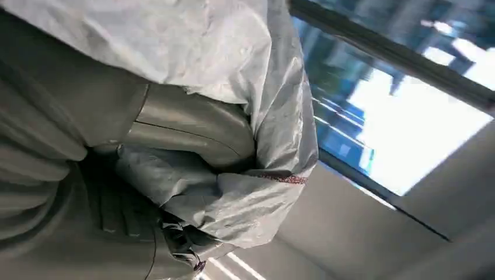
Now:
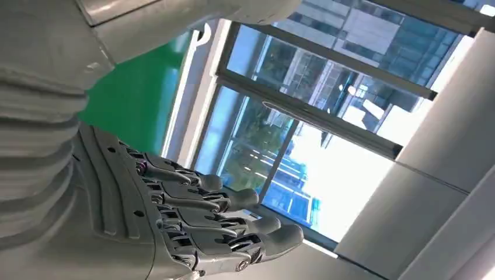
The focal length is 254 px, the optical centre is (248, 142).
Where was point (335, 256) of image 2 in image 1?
[393, 208]
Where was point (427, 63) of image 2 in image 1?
out of view
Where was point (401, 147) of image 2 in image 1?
out of view
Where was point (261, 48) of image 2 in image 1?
out of view
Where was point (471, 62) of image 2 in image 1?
out of view
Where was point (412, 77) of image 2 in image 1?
out of view
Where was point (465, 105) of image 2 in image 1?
out of view
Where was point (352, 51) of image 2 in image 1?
out of view
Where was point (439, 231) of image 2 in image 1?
out of view
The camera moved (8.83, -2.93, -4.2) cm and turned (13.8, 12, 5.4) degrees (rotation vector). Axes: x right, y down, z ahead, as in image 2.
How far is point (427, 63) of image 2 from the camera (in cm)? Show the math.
In image 1: out of view, so can't triangulate
Depth by eye ~ 224.5 cm
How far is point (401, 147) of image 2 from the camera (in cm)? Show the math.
In image 1: out of view, so can't triangulate
Depth by eye ~ 241.6 cm
